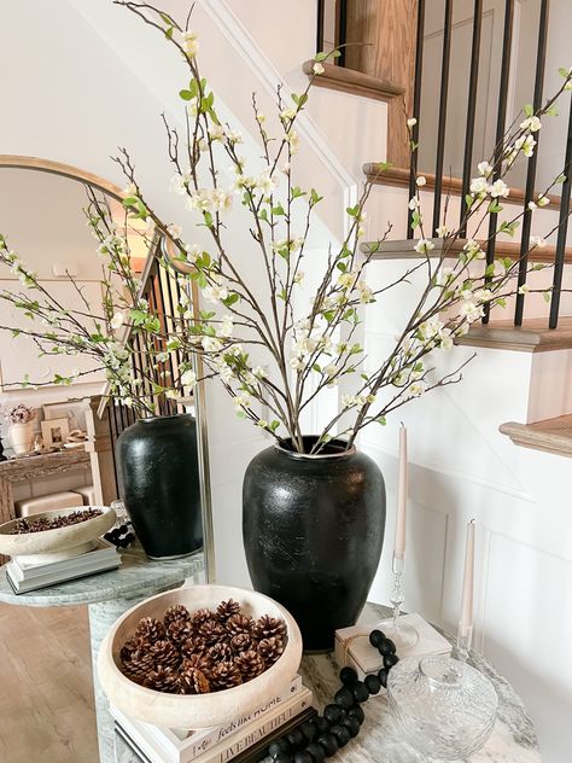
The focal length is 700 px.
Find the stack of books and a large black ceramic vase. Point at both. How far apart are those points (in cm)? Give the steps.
Stack of books: pixel (222, 737), depth ≈ 102.3 cm
Large black ceramic vase: pixel (315, 534), depth ≈ 121.6 cm
Difference across the image ≈ 29.1 cm
Depth difference = 121.6 - 102.3 = 19.3 cm
Distance = √(difference across the image² + depth difference²) = √(29.1² + 19.3²) = 34.9 cm
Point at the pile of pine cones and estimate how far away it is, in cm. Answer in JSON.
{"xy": [202, 648], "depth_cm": 110.2}
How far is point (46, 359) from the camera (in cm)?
148.4
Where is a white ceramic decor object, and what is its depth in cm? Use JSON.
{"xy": [197, 704], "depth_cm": 95.4}
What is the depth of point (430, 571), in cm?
156.2
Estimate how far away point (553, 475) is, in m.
1.29
